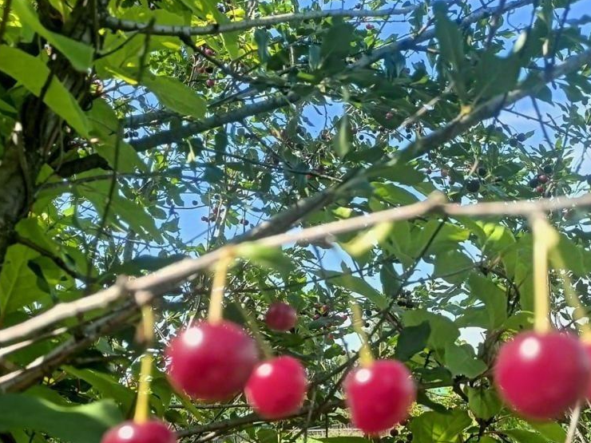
how far away is the cherry stem at pixel (541, 274) from the camera in this shot
Give it in mm.
Answer: 203
what depth is the cluster of cherries at pixel (369, 384) at
Give it in mm.
Answer: 253
Quick one: depth of the yellow-green stem at pixel (145, 367) in mm?
Answer: 232
Depth reading at the broad green leaf at pixel (41, 416) in mm?
Answer: 238
